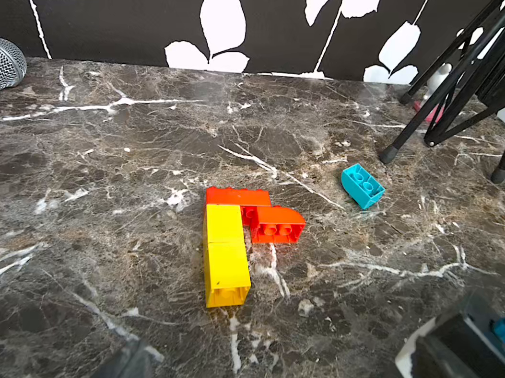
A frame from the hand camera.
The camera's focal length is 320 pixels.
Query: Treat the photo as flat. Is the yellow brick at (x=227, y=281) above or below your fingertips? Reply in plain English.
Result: In the photo, the yellow brick at (x=227, y=281) is above the fingertips.
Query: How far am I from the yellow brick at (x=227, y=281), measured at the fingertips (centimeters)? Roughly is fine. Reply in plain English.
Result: About 16cm.
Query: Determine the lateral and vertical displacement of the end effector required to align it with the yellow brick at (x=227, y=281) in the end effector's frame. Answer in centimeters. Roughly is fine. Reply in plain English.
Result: It's 4cm to the left and 10cm down in the gripper's frame.
